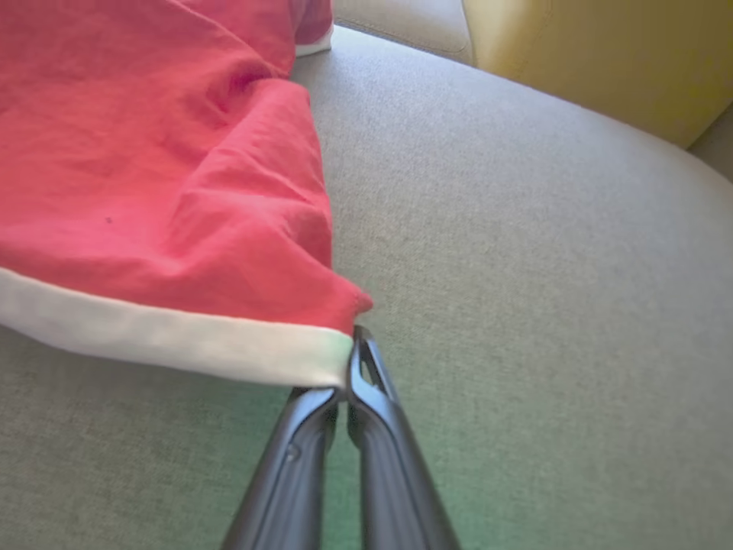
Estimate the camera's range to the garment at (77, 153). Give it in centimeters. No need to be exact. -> 13 cm
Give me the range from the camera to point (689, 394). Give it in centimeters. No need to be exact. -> 19 cm
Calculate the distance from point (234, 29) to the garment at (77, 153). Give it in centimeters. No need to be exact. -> 10 cm
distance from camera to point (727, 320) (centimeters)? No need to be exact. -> 24 cm
